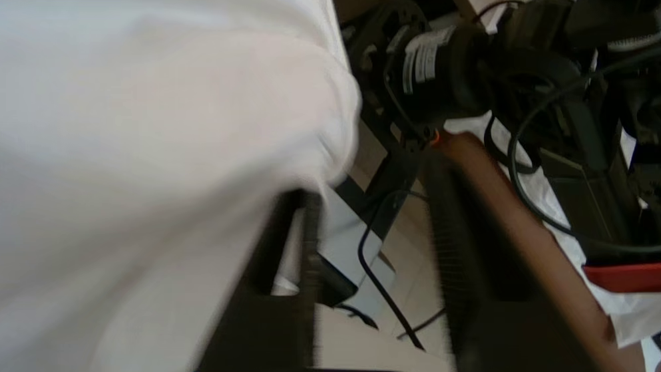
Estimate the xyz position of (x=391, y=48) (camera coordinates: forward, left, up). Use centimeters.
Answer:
(39.2, -5.5, 12.5)

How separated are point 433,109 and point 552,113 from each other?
3.88 inches

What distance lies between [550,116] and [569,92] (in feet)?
0.096

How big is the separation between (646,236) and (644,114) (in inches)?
5.07

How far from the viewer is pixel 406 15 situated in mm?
408

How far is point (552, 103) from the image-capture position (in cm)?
30.8

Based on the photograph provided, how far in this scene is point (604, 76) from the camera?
285mm

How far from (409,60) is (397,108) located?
0.044 metres

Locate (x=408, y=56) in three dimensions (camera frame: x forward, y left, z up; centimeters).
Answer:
(38.3, -6.9, 11.5)

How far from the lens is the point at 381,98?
39.9 centimetres

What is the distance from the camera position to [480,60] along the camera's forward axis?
0.340 m

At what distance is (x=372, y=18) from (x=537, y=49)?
15.3cm

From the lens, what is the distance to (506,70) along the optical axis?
1.034 feet

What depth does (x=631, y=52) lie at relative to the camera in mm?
264

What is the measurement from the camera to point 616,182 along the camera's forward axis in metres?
0.338

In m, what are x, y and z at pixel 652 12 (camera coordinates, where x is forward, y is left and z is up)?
(0.237, -0.179, 0.097)

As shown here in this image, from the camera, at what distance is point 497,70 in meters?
0.323
